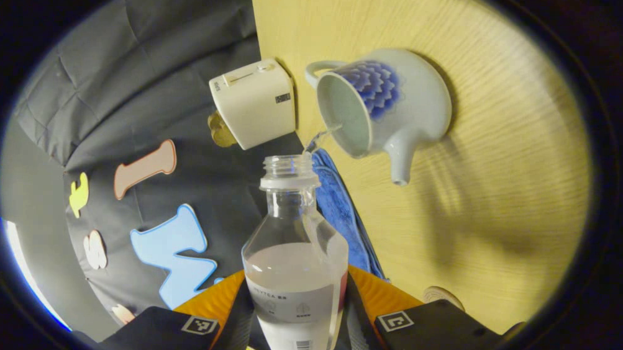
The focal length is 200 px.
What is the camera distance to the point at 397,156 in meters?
0.100

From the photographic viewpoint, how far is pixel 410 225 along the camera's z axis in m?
0.239

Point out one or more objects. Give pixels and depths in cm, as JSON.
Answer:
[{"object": "bottle", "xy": [296, 267], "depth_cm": 8.9}, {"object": "teapot", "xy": [384, 108], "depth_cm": 9.0}]

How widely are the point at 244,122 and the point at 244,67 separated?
15.0 centimetres

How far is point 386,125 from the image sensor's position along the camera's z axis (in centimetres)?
9.4

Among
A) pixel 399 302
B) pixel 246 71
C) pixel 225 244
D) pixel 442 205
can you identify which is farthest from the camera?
pixel 225 244

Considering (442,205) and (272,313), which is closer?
(272,313)

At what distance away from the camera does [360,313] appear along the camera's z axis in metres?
0.074

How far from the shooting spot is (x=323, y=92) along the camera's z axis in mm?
130

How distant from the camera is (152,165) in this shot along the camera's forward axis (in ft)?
1.733

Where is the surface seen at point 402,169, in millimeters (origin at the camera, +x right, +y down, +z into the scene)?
(48, -4, 97)

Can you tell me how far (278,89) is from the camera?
37.0 centimetres

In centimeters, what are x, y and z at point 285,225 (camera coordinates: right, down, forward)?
(-1.4, 3.1, 10.3)

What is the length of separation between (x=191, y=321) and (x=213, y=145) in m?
0.606

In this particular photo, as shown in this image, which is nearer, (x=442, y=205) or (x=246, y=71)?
(x=442, y=205)

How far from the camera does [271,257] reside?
9.3 cm

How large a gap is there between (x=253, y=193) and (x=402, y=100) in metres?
0.508

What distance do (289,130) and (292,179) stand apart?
0.467 m
